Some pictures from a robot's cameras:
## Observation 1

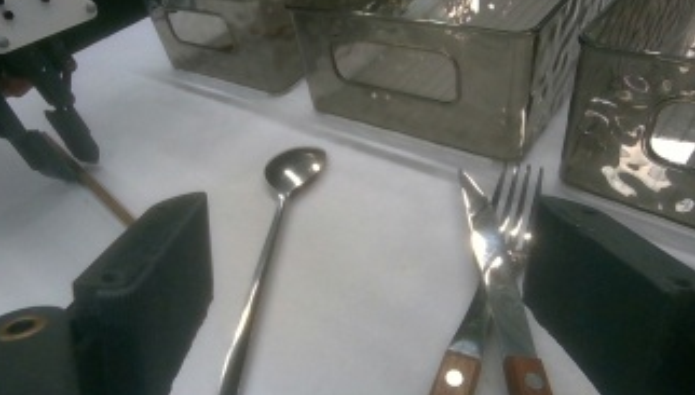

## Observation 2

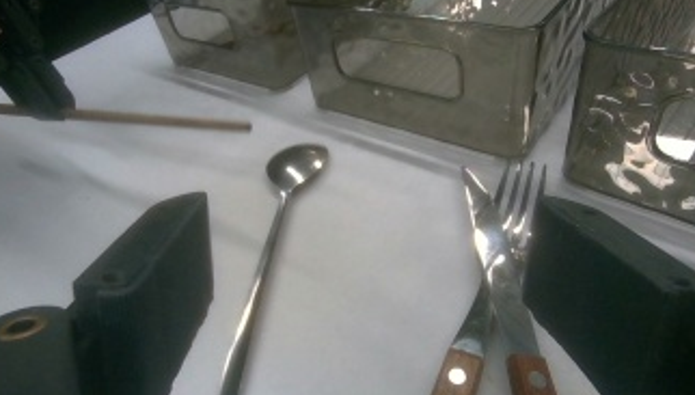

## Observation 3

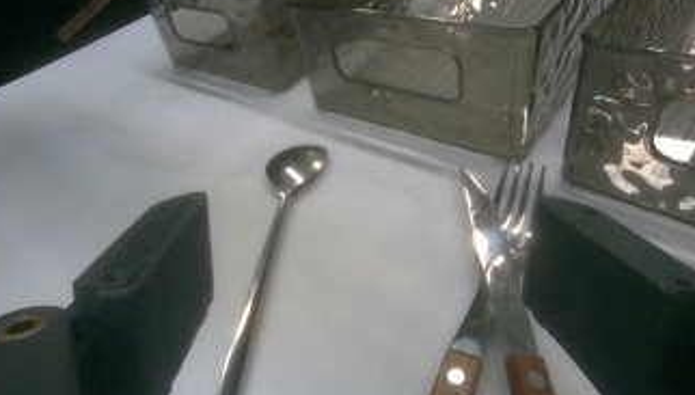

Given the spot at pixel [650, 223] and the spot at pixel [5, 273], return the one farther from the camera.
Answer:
spot at pixel [5, 273]
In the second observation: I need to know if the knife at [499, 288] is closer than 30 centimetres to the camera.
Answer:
yes
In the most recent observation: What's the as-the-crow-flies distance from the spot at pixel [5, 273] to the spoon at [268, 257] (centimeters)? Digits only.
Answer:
16.0
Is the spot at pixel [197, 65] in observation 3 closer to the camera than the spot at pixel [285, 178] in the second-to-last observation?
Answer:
no
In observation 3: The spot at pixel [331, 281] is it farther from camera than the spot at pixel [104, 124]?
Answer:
no
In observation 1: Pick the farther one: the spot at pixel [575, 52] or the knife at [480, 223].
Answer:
spot at pixel [575, 52]
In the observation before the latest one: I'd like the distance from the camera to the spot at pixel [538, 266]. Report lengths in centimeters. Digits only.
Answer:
9.8
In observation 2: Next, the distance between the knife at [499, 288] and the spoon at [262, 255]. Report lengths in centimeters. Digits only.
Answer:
11.2
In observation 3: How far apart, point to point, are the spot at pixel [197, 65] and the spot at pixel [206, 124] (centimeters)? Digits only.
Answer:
8.9
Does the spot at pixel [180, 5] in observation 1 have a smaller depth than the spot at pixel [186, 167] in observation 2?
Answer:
no
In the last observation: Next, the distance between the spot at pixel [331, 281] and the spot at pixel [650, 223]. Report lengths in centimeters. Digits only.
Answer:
14.5
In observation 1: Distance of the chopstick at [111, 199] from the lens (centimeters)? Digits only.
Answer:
29.6
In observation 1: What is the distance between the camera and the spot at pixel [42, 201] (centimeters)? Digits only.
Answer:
30.8
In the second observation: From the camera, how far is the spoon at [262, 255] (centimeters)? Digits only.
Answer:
23.5
